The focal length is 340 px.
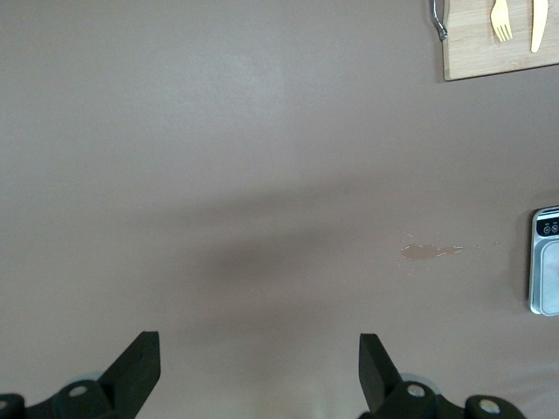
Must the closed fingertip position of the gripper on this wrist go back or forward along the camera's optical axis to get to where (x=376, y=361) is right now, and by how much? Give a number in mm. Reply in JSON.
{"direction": "back", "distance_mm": 41}

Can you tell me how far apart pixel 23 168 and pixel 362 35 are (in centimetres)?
54.8

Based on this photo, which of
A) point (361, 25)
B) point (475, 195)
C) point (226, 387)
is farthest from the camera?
point (226, 387)

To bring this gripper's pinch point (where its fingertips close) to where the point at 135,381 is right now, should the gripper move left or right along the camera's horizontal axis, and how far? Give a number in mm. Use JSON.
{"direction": "left", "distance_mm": 45}

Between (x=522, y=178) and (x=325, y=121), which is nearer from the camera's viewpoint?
(x=325, y=121)

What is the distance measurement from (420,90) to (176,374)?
640 millimetres

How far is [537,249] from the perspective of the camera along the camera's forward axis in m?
0.591

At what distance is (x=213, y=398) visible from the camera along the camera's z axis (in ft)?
2.065

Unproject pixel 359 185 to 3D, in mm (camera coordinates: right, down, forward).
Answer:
(127, -46, 557)

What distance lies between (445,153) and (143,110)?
18.95 inches

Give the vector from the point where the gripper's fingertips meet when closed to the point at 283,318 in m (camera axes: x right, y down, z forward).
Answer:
(0.012, 0.124, 0.438)

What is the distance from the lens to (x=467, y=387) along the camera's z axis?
2.213ft

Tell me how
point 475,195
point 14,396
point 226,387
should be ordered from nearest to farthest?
point 14,396
point 475,195
point 226,387

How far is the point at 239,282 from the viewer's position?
0.579m

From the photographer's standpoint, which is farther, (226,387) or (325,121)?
(226,387)

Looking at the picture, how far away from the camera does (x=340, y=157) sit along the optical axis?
1.784 feet

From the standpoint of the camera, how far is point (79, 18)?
46.5 cm

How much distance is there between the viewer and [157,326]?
0.585 metres

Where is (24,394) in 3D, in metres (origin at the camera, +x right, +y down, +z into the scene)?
(-0.454, 0.319, 0.593)

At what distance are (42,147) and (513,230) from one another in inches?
31.03

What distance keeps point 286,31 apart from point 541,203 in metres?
0.525

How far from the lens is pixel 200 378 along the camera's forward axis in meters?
0.616

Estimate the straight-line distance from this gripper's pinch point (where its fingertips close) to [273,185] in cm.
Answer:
39.5

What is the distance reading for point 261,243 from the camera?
56.6 cm

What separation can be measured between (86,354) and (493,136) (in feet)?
2.584

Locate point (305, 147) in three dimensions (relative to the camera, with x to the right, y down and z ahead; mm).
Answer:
(36, -103, 535)

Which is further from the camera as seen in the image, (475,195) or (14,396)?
(475,195)
